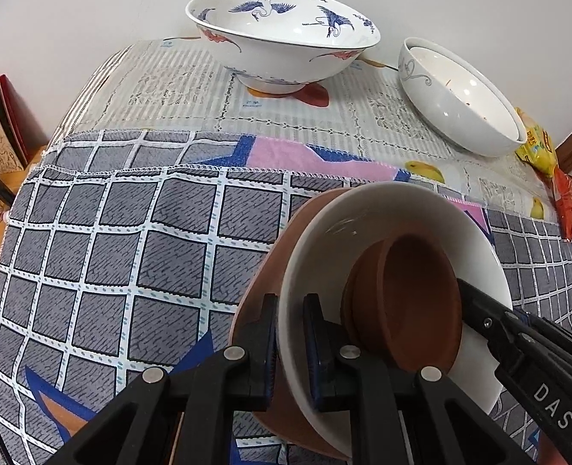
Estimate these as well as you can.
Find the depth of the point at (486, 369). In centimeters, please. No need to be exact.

It's roughly 9 cm from the lens.

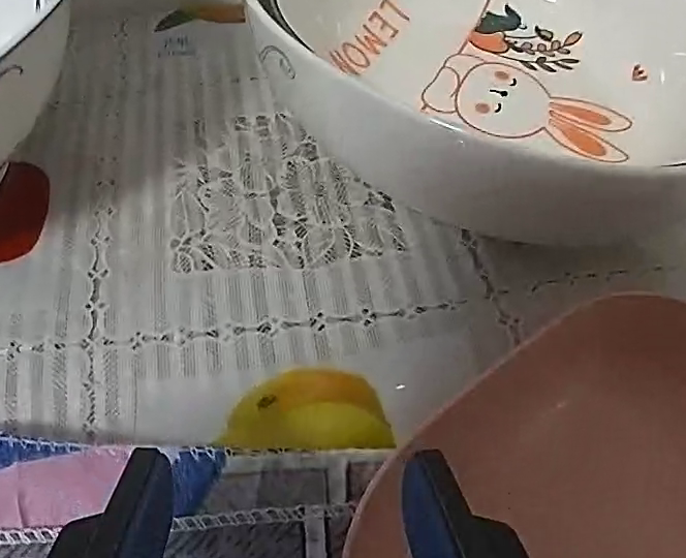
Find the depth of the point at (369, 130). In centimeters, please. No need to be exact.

It's roughly 16 cm from the lens.

